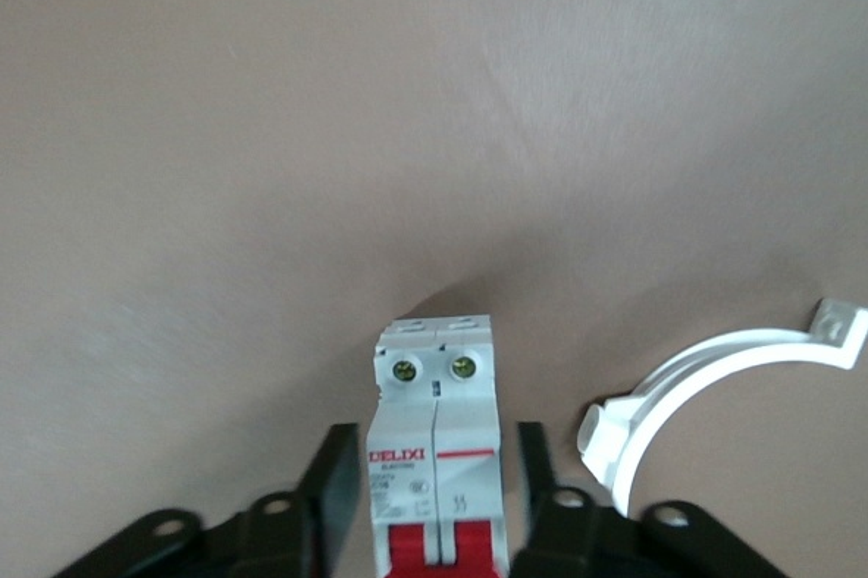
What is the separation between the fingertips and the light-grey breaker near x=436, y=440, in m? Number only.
0.018
